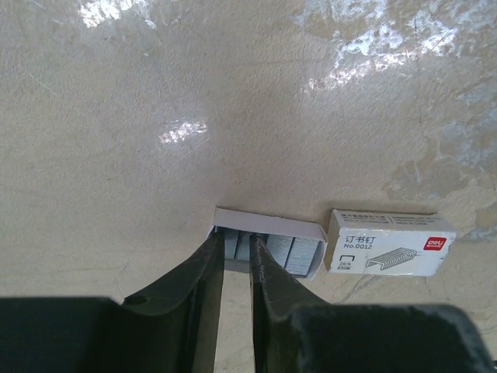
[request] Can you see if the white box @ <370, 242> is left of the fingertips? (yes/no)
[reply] No.
